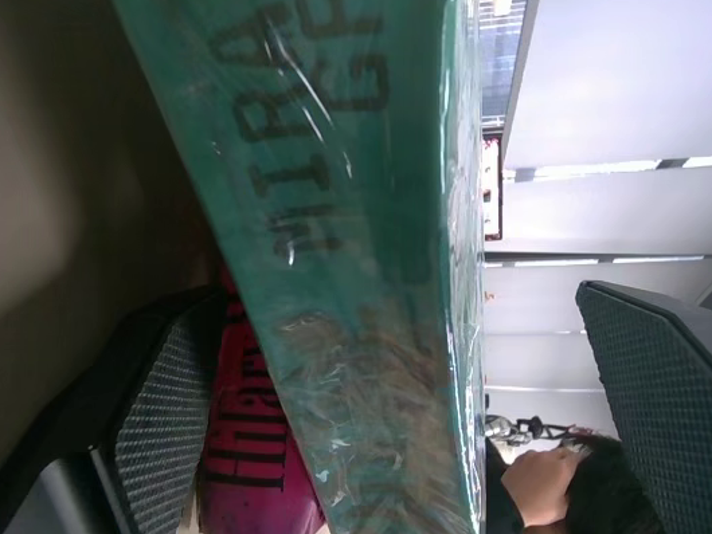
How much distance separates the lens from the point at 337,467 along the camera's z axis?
0.093 meters

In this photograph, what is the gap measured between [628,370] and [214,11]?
0.080 m

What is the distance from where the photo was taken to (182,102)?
0.060 m

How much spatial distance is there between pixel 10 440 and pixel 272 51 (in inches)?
2.35

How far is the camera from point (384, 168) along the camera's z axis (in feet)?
0.203

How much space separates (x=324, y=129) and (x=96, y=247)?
48mm

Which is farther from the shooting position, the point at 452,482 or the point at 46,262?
the point at 452,482

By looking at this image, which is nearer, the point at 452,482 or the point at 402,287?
the point at 402,287

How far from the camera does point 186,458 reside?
0.259 feet

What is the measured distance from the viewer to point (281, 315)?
0.237 ft

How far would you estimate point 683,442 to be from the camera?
0.071 meters

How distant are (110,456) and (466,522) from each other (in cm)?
7.3

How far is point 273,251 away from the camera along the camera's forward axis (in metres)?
0.068

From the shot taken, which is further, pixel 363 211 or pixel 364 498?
pixel 364 498

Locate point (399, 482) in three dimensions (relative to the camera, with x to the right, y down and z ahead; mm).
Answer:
(8, 39, 97)

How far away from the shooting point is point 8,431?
2.68 inches

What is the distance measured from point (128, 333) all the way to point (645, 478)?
8.2 cm

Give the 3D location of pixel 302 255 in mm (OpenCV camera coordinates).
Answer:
(-7, -1, 68)

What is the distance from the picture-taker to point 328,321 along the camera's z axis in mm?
73

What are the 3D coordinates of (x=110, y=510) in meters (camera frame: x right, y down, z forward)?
(-0.028, 0.028, 0.061)

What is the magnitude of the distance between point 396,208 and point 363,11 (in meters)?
0.022
